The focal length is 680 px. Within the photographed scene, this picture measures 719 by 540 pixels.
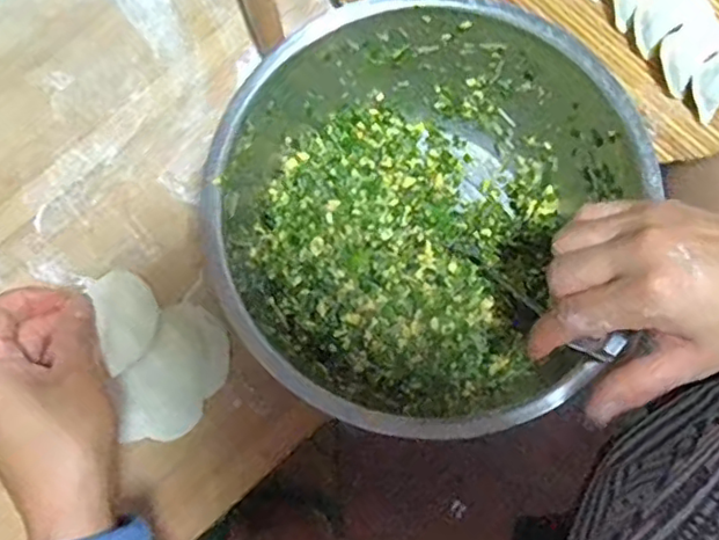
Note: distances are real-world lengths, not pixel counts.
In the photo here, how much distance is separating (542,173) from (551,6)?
12.5 centimetres

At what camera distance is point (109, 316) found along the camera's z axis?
39.3cm

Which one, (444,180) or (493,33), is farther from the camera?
(444,180)

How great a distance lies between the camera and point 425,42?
16.73 inches

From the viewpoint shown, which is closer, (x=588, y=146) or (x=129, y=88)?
(x=588, y=146)

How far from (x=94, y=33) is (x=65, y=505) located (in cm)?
33.8

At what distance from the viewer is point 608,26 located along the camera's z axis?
0.48 meters

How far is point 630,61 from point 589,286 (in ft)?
0.73

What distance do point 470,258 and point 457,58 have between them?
12.7cm

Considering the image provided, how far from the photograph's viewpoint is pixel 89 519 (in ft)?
1.05

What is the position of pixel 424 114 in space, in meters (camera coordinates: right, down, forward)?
(0.045, -0.107, 0.471)

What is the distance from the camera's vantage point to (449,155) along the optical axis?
0.47 meters

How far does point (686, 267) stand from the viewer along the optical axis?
0.30 metres

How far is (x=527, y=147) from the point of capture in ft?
1.50

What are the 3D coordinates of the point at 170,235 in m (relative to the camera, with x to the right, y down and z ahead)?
(-0.128, -0.023, 0.469)

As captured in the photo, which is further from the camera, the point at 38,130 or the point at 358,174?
the point at 38,130

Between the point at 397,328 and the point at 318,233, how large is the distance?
0.243 ft

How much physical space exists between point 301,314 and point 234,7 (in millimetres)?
237

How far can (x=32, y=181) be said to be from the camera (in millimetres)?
482

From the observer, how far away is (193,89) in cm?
49.1

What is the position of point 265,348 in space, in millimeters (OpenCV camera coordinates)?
(-49, 41, 360)
